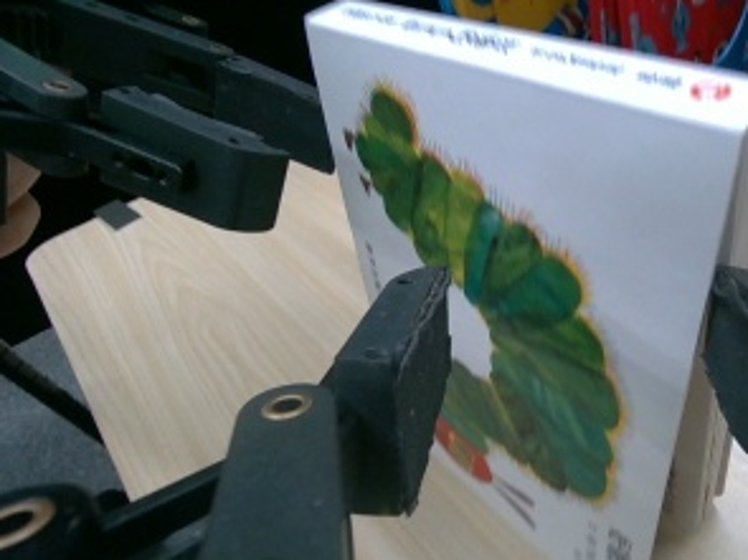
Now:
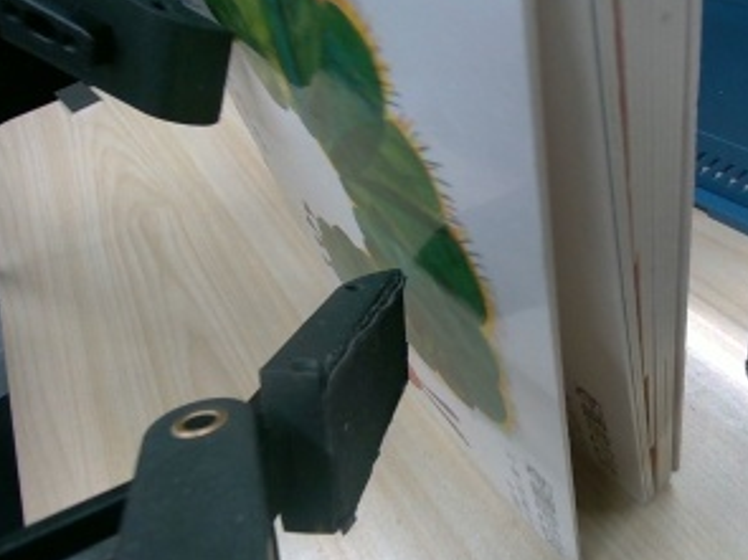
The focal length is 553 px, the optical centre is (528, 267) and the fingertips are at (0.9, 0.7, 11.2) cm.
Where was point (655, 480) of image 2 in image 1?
[704, 508]
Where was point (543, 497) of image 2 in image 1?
[619, 555]
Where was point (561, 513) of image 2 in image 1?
out of view
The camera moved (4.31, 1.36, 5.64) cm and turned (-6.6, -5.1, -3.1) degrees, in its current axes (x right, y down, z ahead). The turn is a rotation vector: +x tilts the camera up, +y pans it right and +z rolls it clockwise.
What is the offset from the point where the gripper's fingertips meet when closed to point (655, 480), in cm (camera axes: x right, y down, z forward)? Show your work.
Same point in image 1: (704, 508)
Lens distortion: small
With the camera's turn undone = (704, 508) rotated by (6.6, 5.1, 3.1) degrees = (739, 452)
Parallax in x = 739 - 655 = 84 px
Pixels from centre = 739 - 528 = 211 px
Depth = (focal length * move right - pixels from centre * move ahead) / parallax = (553 * 4.31 - 211 * 5.64) / 84 = (2383.43 - 1190.04) / 84 = 1193.39 / 84 = 14.2 cm
Right of the camera = (x - centre x) * depth / focal length = (655 - 528) * 14.2 / 553 = 3.3 cm
Down from the camera = (y - centre y) * depth / focal length = (480 - 267) * 14.2 / 553 = 5.5 cm
Offset = (right, down, depth) - fingertips = (3.3, 5.5, 14.2) - (0.9, 0.7, 11.2) = (2.4, 4.8, 3.0) cm
Between the fingers? no
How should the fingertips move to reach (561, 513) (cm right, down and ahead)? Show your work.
Same point in image 1: out of view, so can't triangulate
Depth by eye: about 12.7 cm
Right of the camera = (x - centre x) * depth / focal length = (561 - 528) * 12.7 / 553 = 0.8 cm
Down from the camera = (y - centre y) * depth / focal length = (513 - 267) * 12.7 / 553 = 5.6 cm
Offset = (right, down, depth) - fingertips = (0.8, 5.6, 12.7) - (0.9, 0.7, 11.2) = (-0.1, 4.9, 1.5) cm
Between the fingers? no
